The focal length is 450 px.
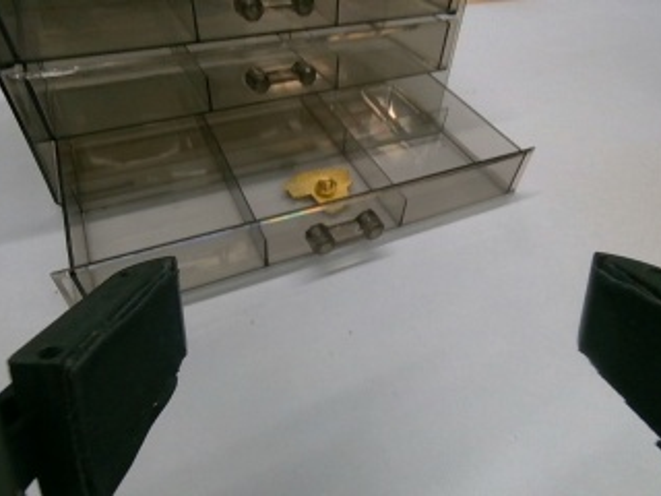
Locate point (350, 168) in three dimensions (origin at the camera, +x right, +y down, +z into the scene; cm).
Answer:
(1.1, -4.6, 25.9)

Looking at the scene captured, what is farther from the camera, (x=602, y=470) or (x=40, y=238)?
(x=40, y=238)

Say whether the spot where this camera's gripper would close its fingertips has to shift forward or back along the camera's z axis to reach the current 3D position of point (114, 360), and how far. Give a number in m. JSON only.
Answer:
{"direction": "back", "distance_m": 0.046}

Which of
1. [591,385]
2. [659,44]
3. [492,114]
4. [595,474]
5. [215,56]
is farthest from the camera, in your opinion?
[659,44]

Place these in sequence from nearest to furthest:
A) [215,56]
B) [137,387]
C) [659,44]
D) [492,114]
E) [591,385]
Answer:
1. [137,387]
2. [591,385]
3. [215,56]
4. [492,114]
5. [659,44]

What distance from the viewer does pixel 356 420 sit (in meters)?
0.156

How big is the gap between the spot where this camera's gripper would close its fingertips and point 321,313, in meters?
0.079

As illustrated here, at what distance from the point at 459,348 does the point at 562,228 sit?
10.4 cm

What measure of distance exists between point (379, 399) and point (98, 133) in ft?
0.553

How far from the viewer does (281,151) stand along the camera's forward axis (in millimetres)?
266

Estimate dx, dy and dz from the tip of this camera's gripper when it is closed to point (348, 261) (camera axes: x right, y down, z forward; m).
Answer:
(-0.003, 0.000, 0.096)

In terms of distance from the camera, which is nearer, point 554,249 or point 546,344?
point 546,344

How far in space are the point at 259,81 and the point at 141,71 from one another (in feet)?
0.180

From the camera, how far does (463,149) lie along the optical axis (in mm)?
276

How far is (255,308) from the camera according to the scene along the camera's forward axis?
0.612 ft

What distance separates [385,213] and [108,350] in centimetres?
16.3

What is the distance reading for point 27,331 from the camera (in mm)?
172

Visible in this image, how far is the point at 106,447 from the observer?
0.213 feet

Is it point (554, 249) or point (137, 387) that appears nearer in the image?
point (137, 387)

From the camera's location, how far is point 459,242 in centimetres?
22.3

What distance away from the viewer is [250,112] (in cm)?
27.9

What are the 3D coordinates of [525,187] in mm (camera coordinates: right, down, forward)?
(114, -36, 260)

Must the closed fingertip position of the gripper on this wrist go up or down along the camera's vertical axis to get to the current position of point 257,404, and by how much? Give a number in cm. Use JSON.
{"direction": "down", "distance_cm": 4.9}

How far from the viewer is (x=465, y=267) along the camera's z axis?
0.691ft

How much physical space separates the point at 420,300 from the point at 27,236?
0.183m

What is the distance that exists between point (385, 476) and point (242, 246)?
101mm

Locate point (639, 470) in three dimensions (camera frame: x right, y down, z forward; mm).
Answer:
(104, 75, 149)
